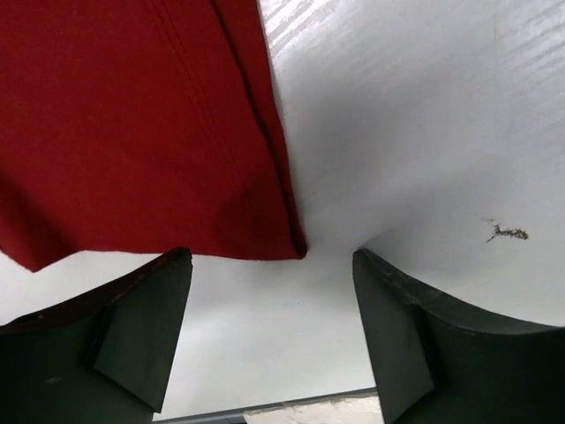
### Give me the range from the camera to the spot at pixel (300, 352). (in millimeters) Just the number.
197

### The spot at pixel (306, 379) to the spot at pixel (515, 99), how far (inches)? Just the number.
7.2

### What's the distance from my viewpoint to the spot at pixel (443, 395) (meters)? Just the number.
0.070

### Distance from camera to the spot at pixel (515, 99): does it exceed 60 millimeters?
yes

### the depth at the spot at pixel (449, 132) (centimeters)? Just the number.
10.8

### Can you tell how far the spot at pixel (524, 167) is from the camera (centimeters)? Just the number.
10.7

